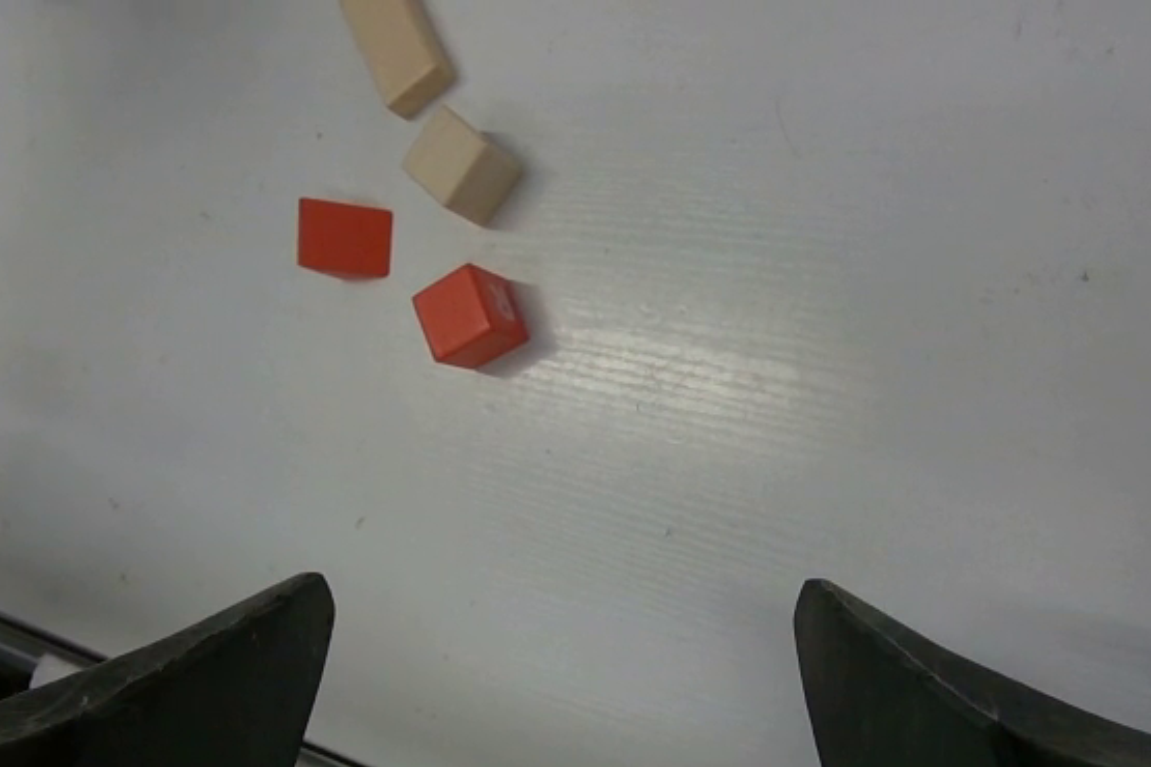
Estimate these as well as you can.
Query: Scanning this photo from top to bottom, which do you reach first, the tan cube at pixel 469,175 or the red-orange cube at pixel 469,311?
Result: the tan cube
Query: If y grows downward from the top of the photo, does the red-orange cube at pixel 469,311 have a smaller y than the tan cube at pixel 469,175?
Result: no
